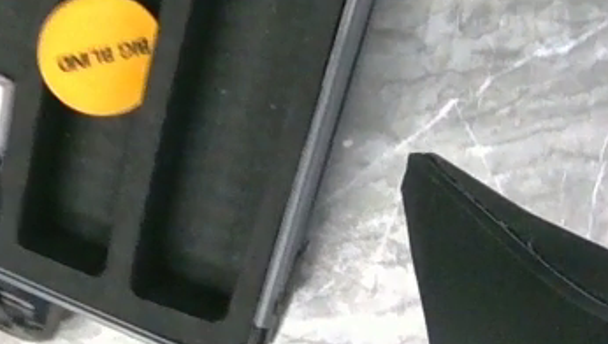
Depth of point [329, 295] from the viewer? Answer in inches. 13.4 inches
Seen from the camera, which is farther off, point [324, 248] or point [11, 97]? Point [324, 248]
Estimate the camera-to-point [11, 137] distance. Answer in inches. 11.4 inches
